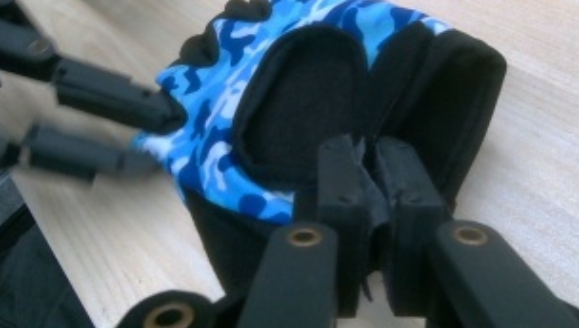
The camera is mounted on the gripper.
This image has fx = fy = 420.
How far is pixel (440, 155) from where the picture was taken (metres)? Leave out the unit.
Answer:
0.098
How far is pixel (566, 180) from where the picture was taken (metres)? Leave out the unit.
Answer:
0.111
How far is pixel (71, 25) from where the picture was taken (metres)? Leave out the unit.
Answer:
0.238
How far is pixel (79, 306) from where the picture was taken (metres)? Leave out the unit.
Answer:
0.264
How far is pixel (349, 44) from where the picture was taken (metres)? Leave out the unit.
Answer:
0.114
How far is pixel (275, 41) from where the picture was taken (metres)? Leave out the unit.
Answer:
0.126
